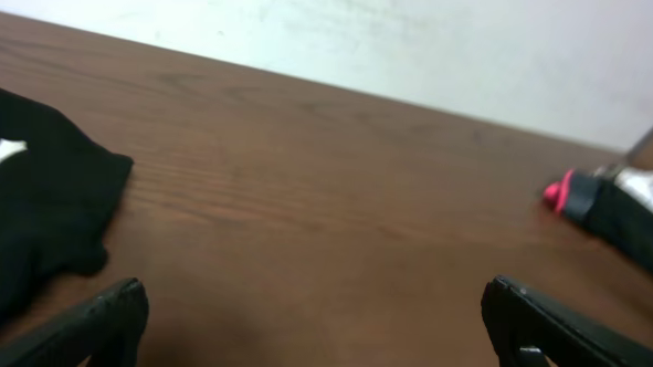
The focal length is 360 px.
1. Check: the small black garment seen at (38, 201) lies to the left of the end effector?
Yes
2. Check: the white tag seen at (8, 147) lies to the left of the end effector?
Yes
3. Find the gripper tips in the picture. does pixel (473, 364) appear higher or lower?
Pixel (473, 364) is lower in the picture.
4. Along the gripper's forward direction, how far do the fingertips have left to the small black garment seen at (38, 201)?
12.6 cm ahead.
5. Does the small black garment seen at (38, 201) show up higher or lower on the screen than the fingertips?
The small black garment seen at (38, 201) is higher in the picture.
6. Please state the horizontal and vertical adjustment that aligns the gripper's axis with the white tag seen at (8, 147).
The sideways and vertical offset from the gripper's axis to the white tag seen at (8, 147) is 23.3 cm to the left and 3.2 cm down.
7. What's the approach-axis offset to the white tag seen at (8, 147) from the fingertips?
17.7 cm from the fingertips.
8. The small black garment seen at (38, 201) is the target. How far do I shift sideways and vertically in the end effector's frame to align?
Shift 18.0 cm to the left and 4.9 cm down.
